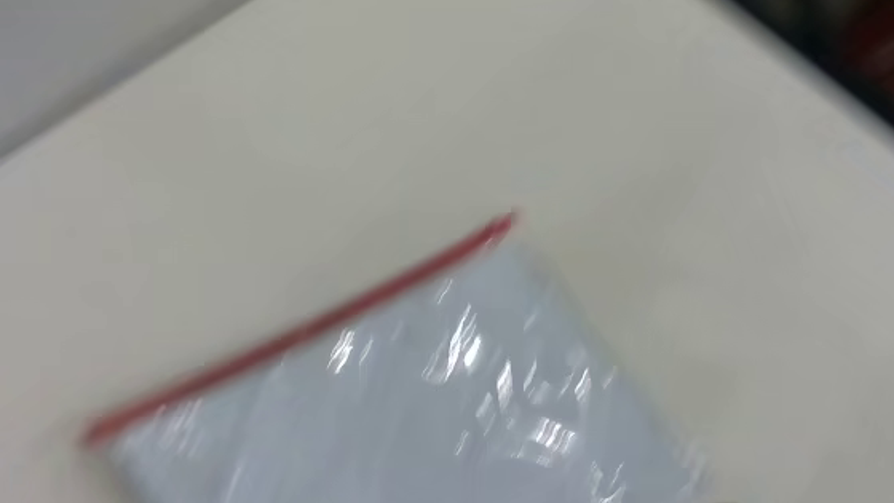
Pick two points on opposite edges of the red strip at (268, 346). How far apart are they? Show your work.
True span: about 30.1 cm
Edges: (82, 440), (513, 224)
Span in pixels = sqrt((513 - 82)^2 + (440 - 224)^2) = 482 px
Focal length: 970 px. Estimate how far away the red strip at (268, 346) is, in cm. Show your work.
Distance from the camera = focal length * true span / span in pixels = 970 * 30.1 / 482 = 60.6 cm
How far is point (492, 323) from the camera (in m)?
0.640
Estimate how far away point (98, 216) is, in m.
0.606
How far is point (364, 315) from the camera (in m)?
0.617
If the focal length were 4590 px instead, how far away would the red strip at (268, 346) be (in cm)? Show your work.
Distance from the camera = focal length * true span / span in pixels = 4590 * 30.1 / 482 = 286.6 cm
